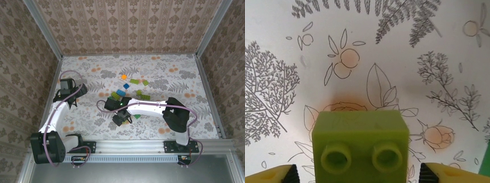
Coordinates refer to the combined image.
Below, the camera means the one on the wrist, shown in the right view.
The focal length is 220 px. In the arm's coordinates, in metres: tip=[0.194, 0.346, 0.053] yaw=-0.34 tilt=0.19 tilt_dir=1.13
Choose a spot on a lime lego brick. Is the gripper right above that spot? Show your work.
Lime lego brick: pixel (361, 163)
Going straight down, the gripper lands at: (359, 174)
Offset right in the image ≈ 0.001 m
Offset up in the image ≈ 0.013 m
Image right, in the arm's axes = (cos(yaw), sin(yaw)) = (cos(-0.34), sin(-0.34)) = (0.943, -0.333)
Image up, in the arm's axes = (-sin(yaw), cos(yaw)) = (0.333, 0.943)
Move = offset right · image right + offset up · image up = 0.001 · (0.943, -0.333) + 0.013 · (0.333, 0.943) = (0.005, 0.012) m
Goal = tip + move = (0.194, 0.346) + (0.005, 0.012) = (0.199, 0.358) m
Length of the move = √(0.005² + 0.012²) = 0.013 m
Lined up (within 0.02 m)? 0.013 < 0.02, so yes
